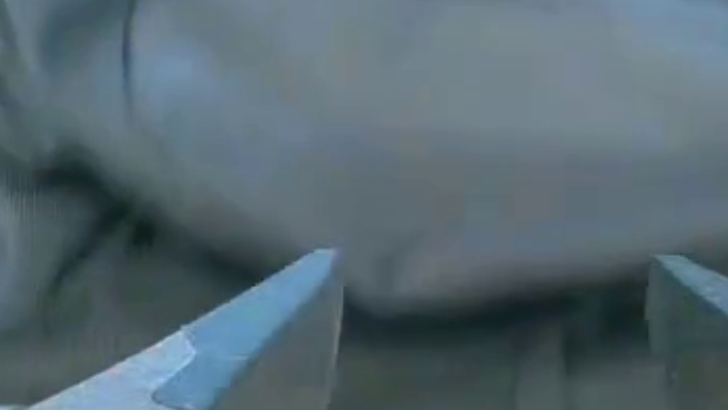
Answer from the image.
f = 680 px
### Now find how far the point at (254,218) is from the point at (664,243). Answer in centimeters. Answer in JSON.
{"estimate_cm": 11.0}

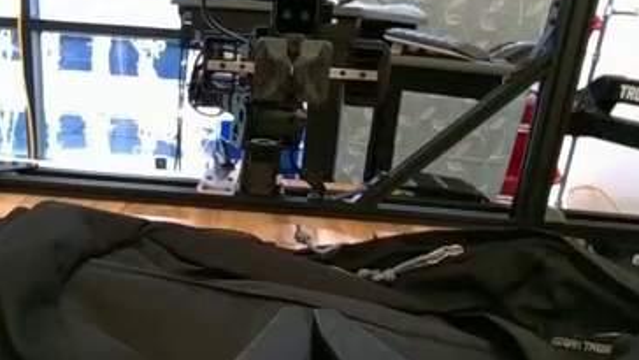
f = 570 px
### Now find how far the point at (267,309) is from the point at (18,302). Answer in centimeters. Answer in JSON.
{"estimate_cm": 13.0}

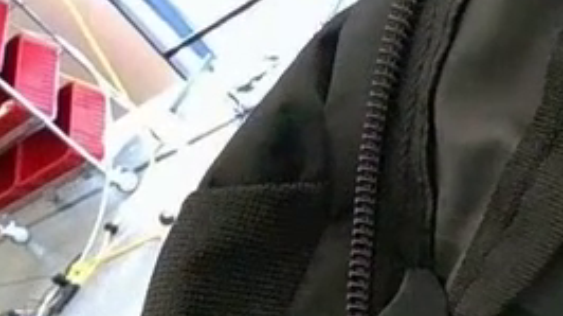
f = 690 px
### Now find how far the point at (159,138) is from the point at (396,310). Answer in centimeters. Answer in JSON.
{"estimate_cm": 373.0}

